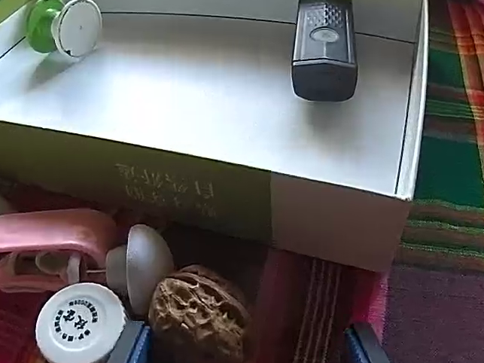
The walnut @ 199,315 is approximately 2.7 cm in width.
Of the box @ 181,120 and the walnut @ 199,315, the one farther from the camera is the box.
